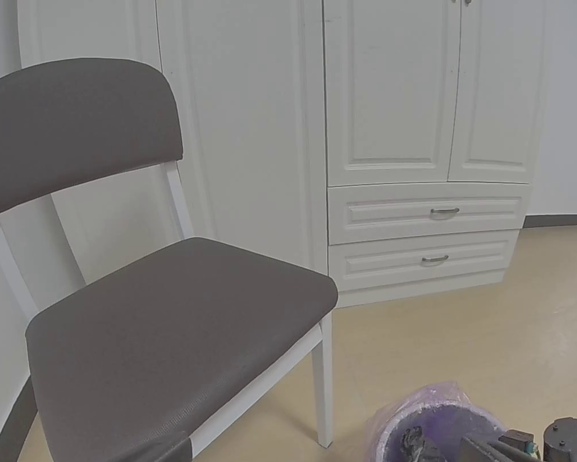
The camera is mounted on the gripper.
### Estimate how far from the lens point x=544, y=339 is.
29 inches or so.

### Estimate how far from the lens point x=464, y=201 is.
36 inches or so.

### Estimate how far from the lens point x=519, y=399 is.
22 inches or so.

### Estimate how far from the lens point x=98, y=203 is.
31 inches or so.

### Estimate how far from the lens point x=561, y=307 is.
35 inches or so.

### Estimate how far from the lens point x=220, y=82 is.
28 inches or so.

